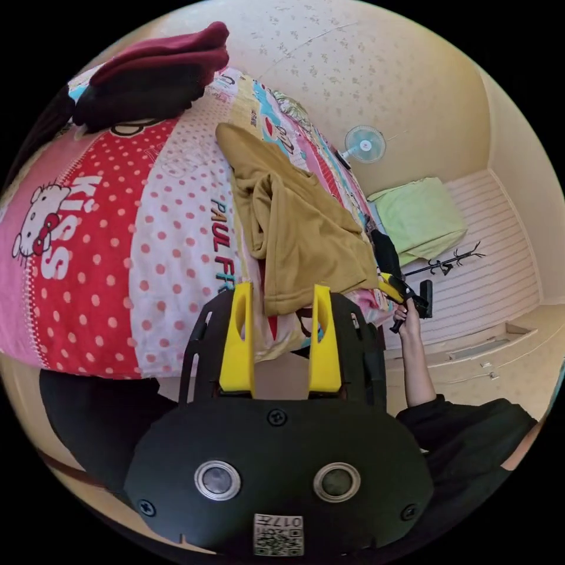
If I'm looking through this camera, how far away is the spot at (x=177, y=289)? Tell me briefly.
I'd say 0.13 m.
How far away does the spot at (x=370, y=172) sit from the point where this was shot? Tell me briefly.
1.57 m from the camera.
how far away is the spot at (x=177, y=289) from the spot at (x=392, y=215)
Tell me briefly.
Approximately 2.38 m.
What distance is the spot at (x=419, y=215) from the camera at? Tell me briefly.
I'd say 1.56 m.
